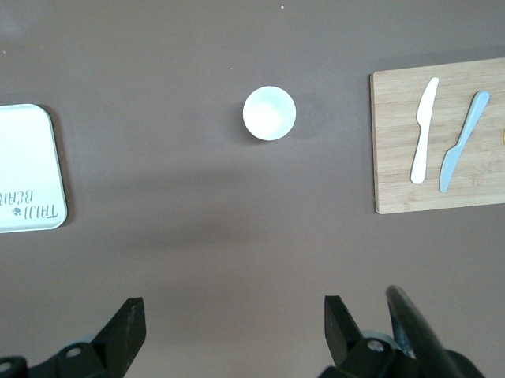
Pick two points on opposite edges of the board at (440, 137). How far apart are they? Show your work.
Actual span ≈ 23.9 cm
Edges: (437, 66), (443, 208)
Span in pixels = sqrt((443 - 437)^2 + (208 - 66)^2) = 142 px
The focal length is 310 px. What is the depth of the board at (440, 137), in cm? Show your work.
Depth = focal length * actual span / span in pixels = 310 * 23.9 / 142 = 52.2 cm
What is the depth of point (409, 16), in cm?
48.9
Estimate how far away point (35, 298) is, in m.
0.58
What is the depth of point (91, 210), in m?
0.55
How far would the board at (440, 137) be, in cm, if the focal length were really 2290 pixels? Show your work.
Depth = focal length * actual span / span in pixels = 2290 * 23.9 / 142 = 385.4 cm
